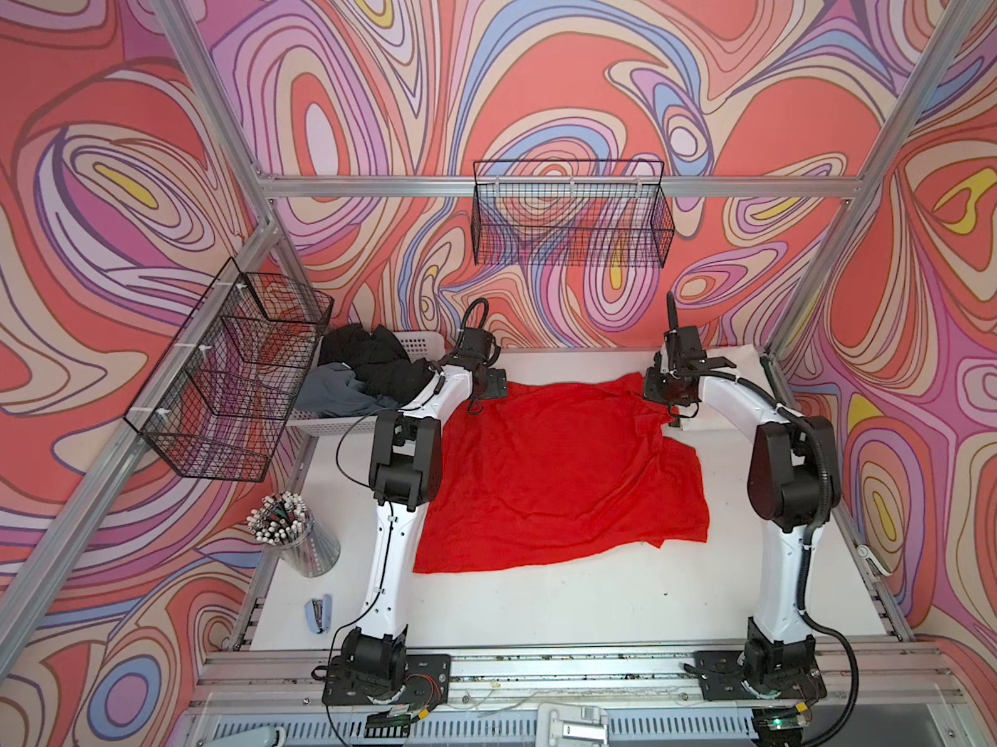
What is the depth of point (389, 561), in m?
0.655
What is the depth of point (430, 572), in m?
0.864
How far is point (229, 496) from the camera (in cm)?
84.7
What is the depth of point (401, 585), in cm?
65.7
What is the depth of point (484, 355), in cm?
94.9
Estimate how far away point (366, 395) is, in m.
1.022
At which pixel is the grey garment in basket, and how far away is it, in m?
(328, 391), 1.013 m
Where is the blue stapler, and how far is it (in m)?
(319, 612), 0.799 m
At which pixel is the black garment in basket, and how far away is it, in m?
(381, 360), 1.079 m
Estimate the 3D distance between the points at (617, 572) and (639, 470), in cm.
22.0
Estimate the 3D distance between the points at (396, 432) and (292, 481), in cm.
50.8
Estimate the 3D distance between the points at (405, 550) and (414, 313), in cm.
70.4
